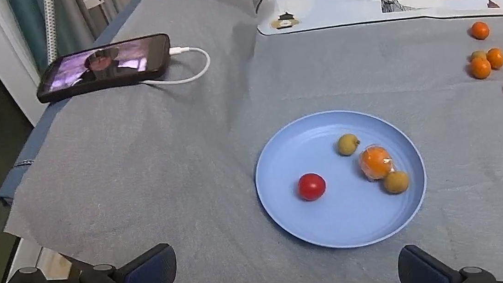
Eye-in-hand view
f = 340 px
Which item is narrower across in real life, the orange fruit at (377, 163) or the blue plate at (354, 213)?
orange fruit
In relation to the orange fruit at (377, 163), is the phone right or left in the image?
left
Please say whether the red tomato at (310, 186) appears left or right of the phone in the photo.
right
Compared with the phone, is the blue plate at (354, 213) on the right or the left in the picture?
right
